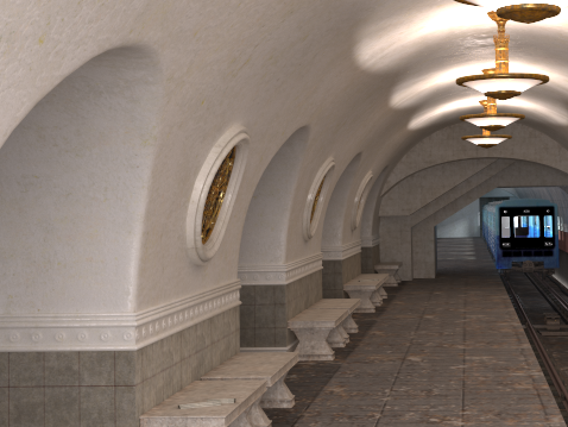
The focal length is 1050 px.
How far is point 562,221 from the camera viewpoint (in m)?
35.6

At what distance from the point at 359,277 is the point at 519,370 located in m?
9.33

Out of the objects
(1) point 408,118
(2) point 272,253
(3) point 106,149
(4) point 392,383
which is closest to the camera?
(3) point 106,149

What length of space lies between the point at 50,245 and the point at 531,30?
272 inches

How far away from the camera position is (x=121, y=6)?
538cm

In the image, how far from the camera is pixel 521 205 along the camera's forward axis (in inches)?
1406

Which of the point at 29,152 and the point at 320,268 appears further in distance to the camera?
the point at 320,268

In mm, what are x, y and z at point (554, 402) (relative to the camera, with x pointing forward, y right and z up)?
(10083, 2616, -1839)

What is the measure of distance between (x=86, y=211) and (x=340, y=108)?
6.00 m

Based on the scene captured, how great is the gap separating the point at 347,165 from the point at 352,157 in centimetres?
145

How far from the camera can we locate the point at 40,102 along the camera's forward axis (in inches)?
273

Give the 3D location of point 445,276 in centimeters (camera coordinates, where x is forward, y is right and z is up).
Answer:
(2844, 437, -172)

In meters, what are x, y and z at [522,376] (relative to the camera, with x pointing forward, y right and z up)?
(11.67, 2.66, -1.83)

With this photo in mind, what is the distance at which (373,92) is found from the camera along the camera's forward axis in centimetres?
1383

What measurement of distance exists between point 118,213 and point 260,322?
6.23 m

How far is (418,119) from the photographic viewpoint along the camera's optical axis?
20546 mm

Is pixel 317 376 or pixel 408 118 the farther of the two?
pixel 408 118

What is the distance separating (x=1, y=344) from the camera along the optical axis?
7.65 metres

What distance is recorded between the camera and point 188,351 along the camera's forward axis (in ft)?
29.0

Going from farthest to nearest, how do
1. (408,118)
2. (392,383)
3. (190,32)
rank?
(408,118), (392,383), (190,32)

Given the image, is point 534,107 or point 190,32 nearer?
point 190,32

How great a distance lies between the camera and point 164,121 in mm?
7091

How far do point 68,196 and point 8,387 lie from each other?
4.58 ft
